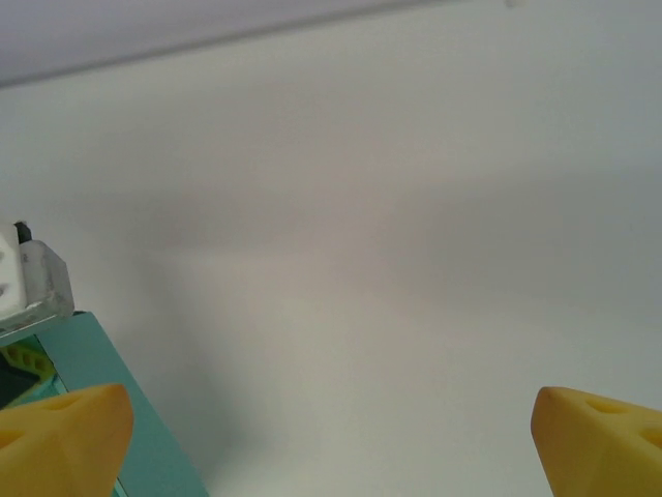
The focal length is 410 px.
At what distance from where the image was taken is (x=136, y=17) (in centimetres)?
56.4

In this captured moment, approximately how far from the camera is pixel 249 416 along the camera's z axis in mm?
306

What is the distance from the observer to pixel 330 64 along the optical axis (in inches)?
17.38

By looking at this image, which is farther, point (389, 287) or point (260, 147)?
point (260, 147)

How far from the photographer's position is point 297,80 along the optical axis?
0.447 m

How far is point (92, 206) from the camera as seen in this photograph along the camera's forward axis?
46.8cm

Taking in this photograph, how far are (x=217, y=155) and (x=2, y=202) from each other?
0.331 meters

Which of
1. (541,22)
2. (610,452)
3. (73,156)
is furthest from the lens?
(73,156)

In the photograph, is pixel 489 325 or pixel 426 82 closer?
pixel 489 325

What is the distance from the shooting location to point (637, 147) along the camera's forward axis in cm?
29.7

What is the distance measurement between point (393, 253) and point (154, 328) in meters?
0.227

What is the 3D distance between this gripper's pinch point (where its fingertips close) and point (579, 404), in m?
0.050

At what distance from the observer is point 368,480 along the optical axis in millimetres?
261

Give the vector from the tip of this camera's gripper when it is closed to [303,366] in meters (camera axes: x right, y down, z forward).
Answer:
(-0.024, 0.055, 0.217)

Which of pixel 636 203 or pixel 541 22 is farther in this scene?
pixel 541 22

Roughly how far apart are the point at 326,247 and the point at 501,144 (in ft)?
0.557

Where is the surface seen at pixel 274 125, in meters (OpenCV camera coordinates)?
(-0.062, -0.129, 0.429)

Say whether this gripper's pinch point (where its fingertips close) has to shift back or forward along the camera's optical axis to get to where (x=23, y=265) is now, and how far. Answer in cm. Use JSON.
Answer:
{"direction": "forward", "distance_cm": 11.3}

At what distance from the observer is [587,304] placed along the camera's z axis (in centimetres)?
26.5

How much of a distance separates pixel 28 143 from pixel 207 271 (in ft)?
1.350

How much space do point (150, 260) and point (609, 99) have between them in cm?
43.4

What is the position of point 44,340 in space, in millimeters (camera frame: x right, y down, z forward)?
(-170, 55, 236)

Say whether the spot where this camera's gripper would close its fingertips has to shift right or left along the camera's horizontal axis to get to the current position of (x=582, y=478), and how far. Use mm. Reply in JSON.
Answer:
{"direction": "right", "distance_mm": 47}

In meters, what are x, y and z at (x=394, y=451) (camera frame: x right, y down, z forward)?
(0.041, 0.135, 0.265)

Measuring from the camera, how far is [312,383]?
0.302 meters

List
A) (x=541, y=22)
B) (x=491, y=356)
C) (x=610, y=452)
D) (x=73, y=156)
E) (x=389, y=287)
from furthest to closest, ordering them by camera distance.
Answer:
(x=73, y=156), (x=541, y=22), (x=389, y=287), (x=491, y=356), (x=610, y=452)

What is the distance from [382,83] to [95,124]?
39.1cm
